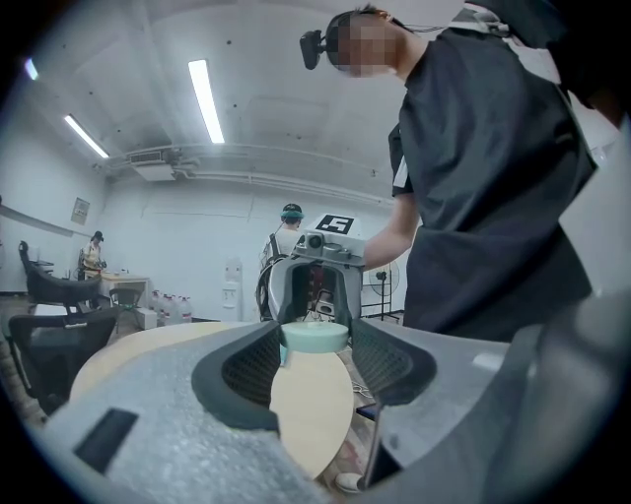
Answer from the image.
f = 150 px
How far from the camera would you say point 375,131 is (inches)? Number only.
92.3
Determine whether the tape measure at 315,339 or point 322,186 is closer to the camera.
tape measure at 315,339
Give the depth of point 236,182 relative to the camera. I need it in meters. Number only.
2.845
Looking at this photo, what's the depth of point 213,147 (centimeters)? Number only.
224.7
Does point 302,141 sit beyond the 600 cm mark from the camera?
No.
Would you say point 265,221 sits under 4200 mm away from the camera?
Yes.
